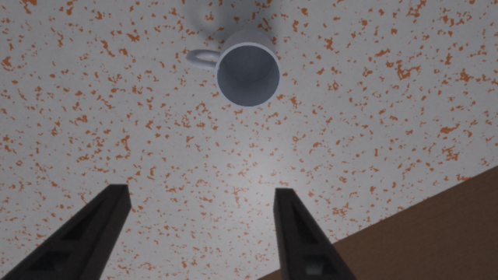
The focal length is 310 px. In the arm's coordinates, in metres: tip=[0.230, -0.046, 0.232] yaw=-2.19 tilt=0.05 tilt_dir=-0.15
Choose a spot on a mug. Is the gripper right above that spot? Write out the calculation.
Mug: pixel (243, 68)
Where the gripper would land: (234, 45)
Error right in the picture ~ 0.009 m
Error up in the picture ~ -0.047 m
Picture right, in the arm's axes = (cos(yaw), sin(yaw)) = (cos(-2.19), sin(-2.19)) = (-0.580, -0.814)
Picture up, in the arm's axes = (-sin(yaw), cos(yaw)) = (0.814, -0.580)
Move = error right * picture right + error up * picture up = 0.009 * (-0.580, -0.814) + (-0.047) * (0.814, -0.580) = (-0.043, 0.020) m
Goal = tip + move = (0.230, -0.046) + (-0.043, 0.020) = (0.187, -0.026) m
Distance to move = sqrt((-0.043)**2 + 0.020**2) = 0.047 m
Lined up (within 0.02 m)? 0.047 >= 0.02, so no
